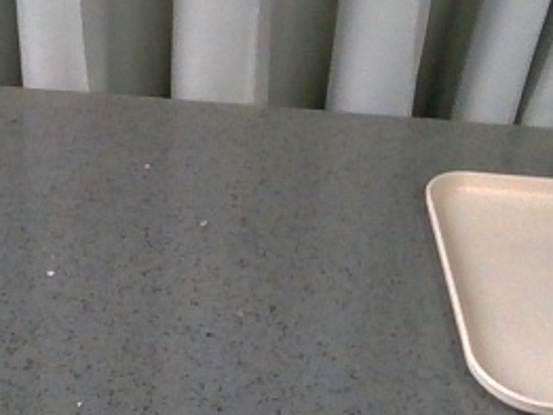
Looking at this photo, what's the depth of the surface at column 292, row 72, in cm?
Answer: 74 centimeters
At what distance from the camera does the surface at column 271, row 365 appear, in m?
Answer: 0.45 meters
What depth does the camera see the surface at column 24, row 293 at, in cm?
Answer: 48 centimeters
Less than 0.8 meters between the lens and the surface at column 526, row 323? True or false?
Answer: True
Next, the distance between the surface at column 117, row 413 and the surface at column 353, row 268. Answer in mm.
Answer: 186 millimeters
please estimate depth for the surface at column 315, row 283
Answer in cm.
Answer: 52 centimeters
